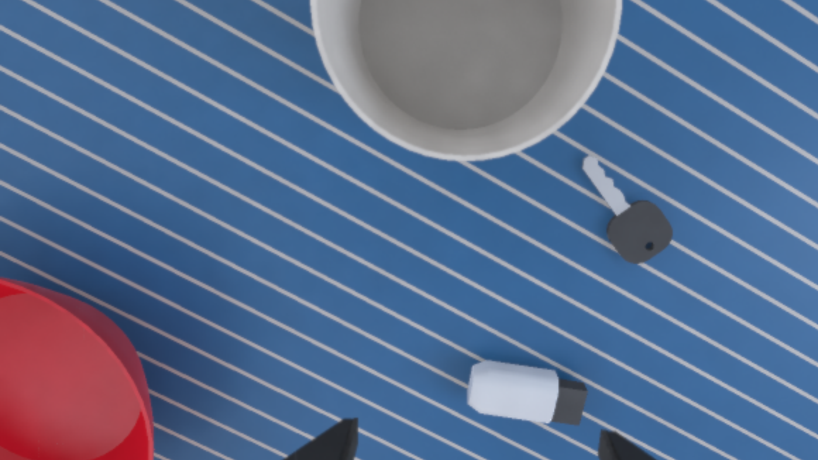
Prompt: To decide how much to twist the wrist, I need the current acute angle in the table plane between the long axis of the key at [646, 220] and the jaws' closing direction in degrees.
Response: 50

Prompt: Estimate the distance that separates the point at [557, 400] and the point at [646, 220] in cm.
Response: 9

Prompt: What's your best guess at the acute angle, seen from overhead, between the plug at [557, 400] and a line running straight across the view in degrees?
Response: 9

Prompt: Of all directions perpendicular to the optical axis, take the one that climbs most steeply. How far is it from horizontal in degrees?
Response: 16

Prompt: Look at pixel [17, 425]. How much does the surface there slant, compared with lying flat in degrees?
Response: 0

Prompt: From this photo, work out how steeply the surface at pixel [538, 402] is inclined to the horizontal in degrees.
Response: 0

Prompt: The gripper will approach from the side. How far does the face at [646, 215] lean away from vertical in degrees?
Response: 90

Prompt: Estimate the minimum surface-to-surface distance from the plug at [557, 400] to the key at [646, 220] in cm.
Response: 6

